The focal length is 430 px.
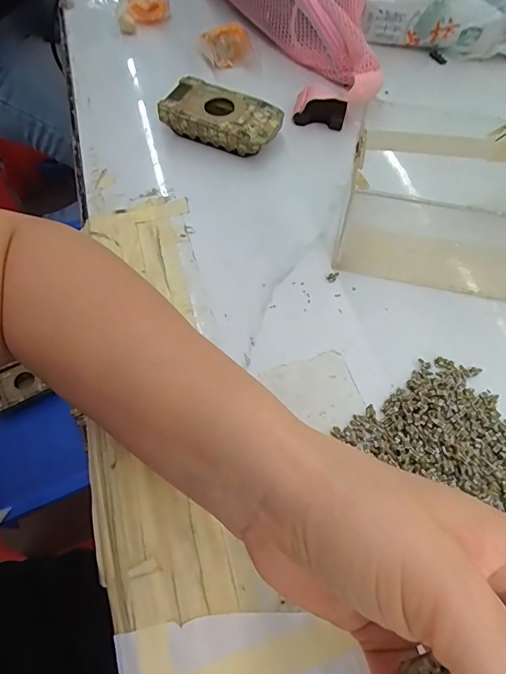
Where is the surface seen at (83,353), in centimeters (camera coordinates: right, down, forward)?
(-7.6, 0.7, 19.2)

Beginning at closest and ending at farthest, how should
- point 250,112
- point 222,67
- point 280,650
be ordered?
point 280,650, point 250,112, point 222,67

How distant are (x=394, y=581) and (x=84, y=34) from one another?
54.1 centimetres

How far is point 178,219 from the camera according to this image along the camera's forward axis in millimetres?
325

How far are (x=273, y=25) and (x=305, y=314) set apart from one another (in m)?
0.322

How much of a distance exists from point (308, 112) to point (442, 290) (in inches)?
7.63

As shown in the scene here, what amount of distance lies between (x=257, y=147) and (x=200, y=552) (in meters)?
0.289

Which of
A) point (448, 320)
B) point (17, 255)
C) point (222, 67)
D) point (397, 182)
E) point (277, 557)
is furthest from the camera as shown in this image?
point (222, 67)

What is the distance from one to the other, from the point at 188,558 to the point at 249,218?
23.4 centimetres

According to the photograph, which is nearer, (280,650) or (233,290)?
(280,650)

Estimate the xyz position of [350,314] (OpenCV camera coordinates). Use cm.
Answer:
(6.6, -1.5, 28.9)

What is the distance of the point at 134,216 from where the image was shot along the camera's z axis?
0.327m

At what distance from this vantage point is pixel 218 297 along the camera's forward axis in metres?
0.293

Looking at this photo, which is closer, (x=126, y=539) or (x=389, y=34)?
(x=126, y=539)

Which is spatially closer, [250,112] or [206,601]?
[206,601]

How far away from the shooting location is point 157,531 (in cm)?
21.5

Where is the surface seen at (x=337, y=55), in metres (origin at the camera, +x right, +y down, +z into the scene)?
(0.076, -0.253, 0.387)

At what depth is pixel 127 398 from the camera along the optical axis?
18.1 cm

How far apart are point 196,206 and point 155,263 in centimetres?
6.2

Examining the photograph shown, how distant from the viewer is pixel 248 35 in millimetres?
406

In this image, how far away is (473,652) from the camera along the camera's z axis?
101mm

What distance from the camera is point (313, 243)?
12.38 inches

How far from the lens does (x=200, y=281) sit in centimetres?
30.1
